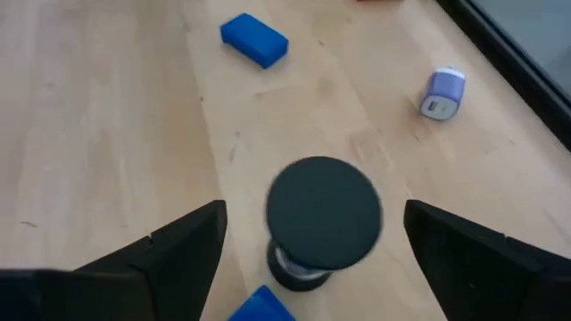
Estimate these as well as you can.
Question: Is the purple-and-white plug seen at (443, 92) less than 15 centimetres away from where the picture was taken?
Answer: no

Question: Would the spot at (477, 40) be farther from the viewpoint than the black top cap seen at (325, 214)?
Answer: yes

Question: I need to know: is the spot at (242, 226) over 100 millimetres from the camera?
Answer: yes

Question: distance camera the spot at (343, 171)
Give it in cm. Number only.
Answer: 11.1

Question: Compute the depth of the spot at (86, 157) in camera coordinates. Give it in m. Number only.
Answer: 0.226

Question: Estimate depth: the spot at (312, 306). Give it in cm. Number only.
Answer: 18.5

